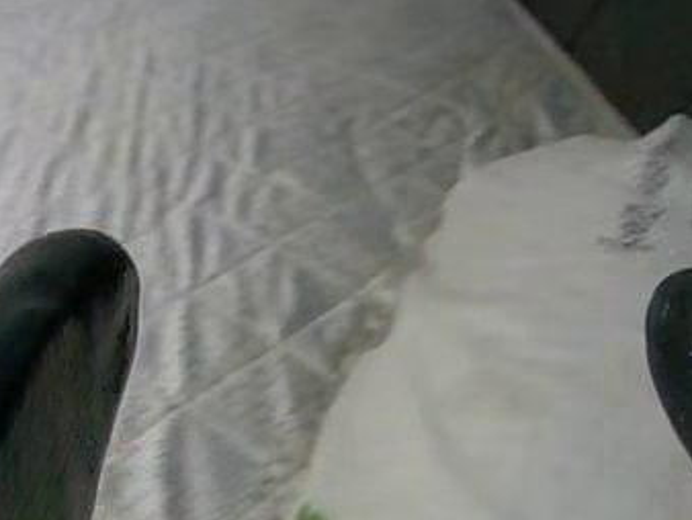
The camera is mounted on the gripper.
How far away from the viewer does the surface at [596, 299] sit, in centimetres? 45 centimetres.
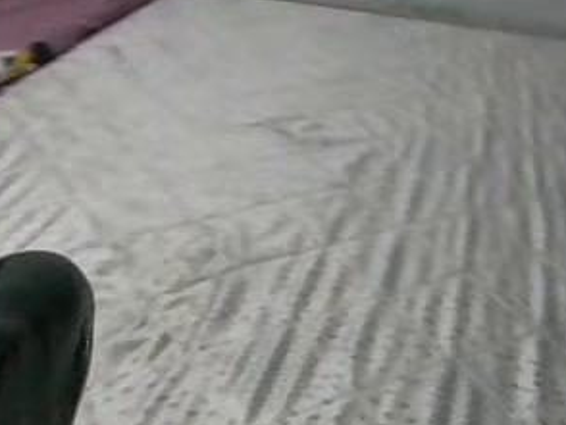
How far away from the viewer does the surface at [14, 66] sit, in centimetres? 111 centimetres.
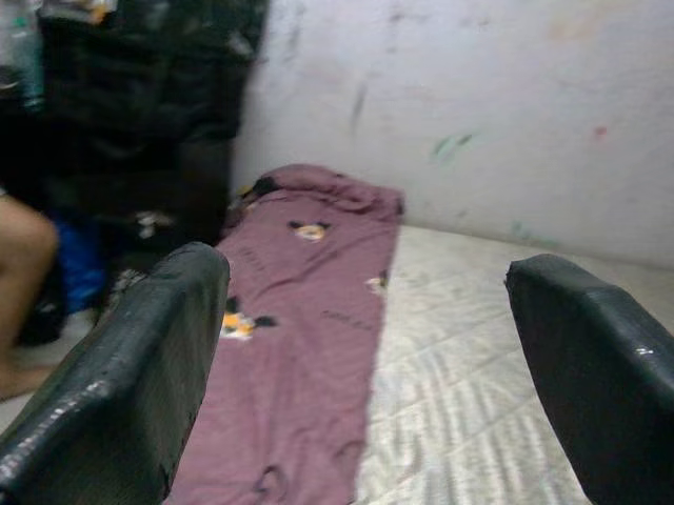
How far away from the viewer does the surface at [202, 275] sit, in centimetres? 8 centimetres.
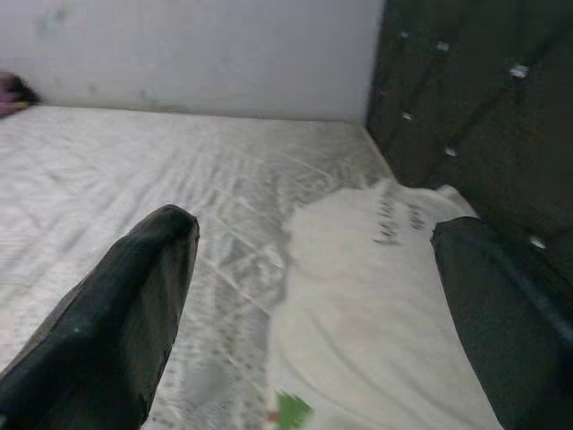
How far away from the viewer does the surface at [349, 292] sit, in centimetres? 40 centimetres.
